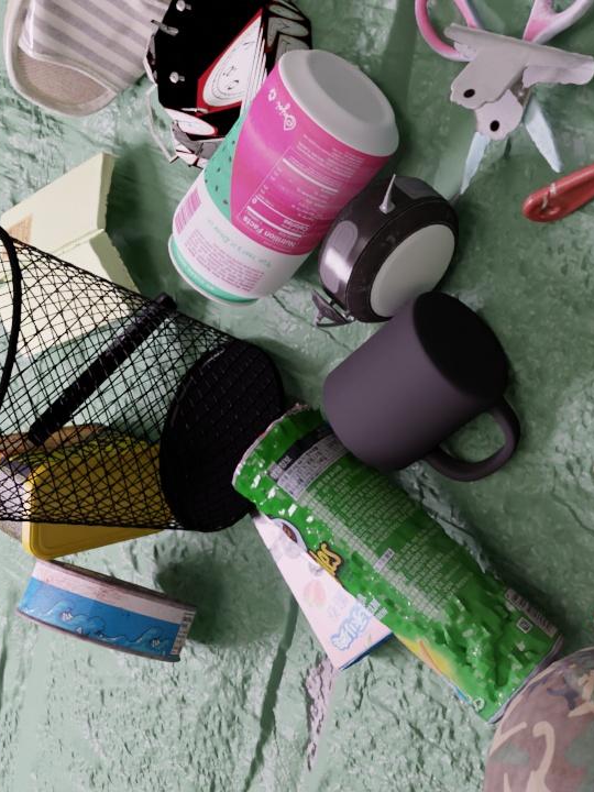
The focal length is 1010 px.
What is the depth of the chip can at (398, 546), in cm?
62.5
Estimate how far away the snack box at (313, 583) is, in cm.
70.7
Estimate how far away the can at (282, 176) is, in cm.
66.0
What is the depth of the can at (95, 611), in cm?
78.5
